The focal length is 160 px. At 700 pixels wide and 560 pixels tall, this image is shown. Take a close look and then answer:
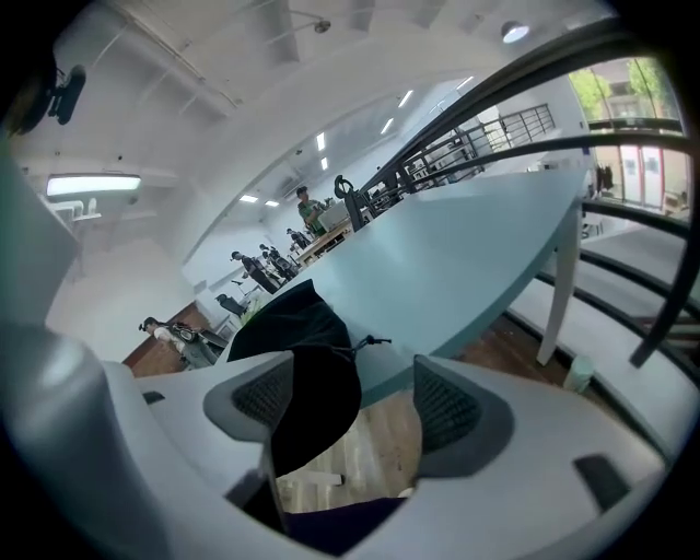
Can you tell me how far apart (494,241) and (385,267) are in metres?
0.194

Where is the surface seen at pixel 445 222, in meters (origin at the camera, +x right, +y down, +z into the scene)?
(0.201, -0.113, 0.317)

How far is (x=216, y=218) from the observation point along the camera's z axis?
7.289 feet

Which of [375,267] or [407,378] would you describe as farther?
[375,267]

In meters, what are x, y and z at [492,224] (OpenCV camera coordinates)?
(0.222, -0.080, 0.208)

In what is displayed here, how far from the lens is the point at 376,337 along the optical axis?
188 millimetres

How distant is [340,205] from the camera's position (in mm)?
2156

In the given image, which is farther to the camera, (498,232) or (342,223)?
(342,223)

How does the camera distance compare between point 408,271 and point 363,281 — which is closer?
point 408,271

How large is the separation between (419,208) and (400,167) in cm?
74.1

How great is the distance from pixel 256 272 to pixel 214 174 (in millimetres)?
2335

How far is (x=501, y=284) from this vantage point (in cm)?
13.2

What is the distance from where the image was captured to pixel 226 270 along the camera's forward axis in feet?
12.208

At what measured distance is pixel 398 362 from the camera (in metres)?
0.144

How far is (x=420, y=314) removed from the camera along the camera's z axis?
0.176 metres

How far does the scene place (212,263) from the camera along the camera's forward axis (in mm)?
3376

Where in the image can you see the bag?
(307,377)

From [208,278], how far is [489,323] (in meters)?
4.453
